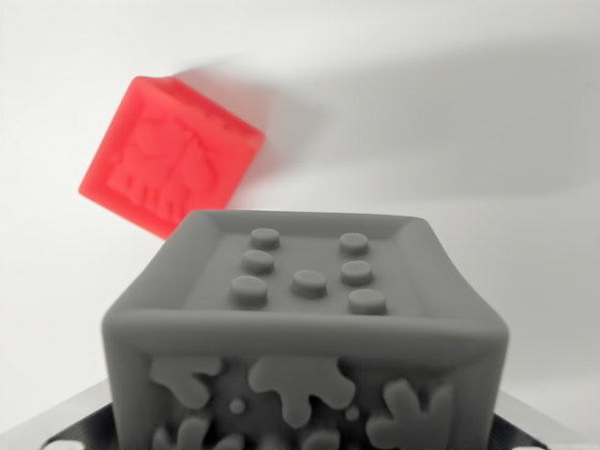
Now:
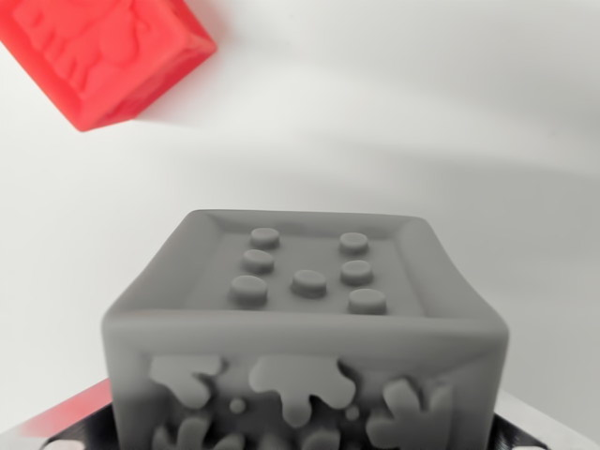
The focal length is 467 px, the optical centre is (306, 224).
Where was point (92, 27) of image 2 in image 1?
[174, 172]
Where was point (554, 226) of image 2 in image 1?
out of view
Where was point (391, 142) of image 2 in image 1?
[438, 151]
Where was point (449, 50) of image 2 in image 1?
[459, 54]
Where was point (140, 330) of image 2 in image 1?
moved
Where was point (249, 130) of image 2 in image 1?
[314, 190]
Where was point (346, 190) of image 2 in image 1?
[414, 206]
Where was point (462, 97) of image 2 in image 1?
[487, 88]
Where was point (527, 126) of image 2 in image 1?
[555, 88]
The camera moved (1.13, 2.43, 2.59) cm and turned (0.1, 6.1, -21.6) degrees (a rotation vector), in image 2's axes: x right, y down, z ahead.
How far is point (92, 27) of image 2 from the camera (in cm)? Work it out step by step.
Same point in image 1: (174, 172)
Lens distortion: small
Corrected for the turn = (174, 172) rotated by (-0.1, -6.1, 21.6) degrees = (149, 115)
Disparity in y = 115 - 27 = 88 px
Pixels from centre = 115 - 224 = -109 px
Depth = (focal length · move down - pixels from centre · move ahead) / disparity = (467 · 2.43 - (-109) · 2.59) / 88 = (1134.81 - (-282.31)) / 88 = 1417.12 / 88 = 16.1 cm
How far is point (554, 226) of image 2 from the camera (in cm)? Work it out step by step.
Same point in image 1: out of view, so can't triangulate
Depth by eye ≈ 22.9 cm
